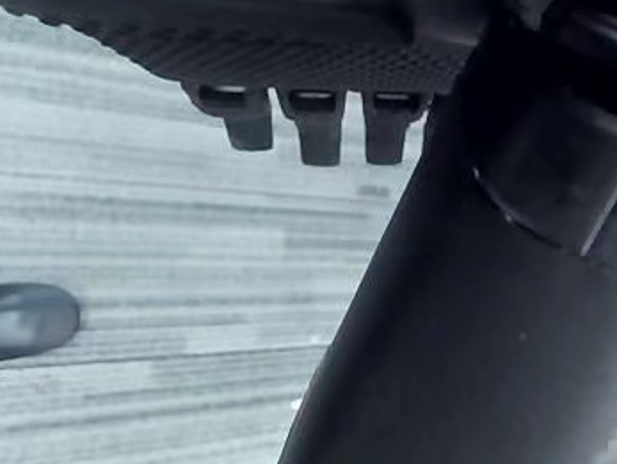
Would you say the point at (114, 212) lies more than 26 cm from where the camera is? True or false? True.
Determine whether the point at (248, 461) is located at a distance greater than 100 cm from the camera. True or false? False.
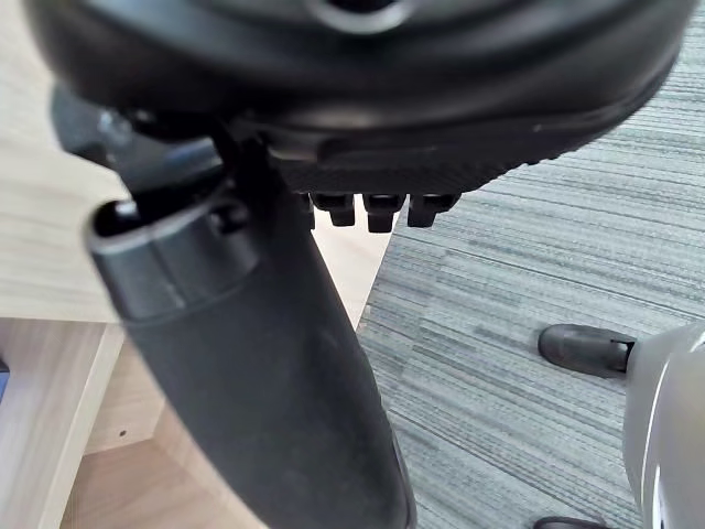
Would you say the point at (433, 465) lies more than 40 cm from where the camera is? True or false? True.
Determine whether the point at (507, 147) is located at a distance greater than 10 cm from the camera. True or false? False.
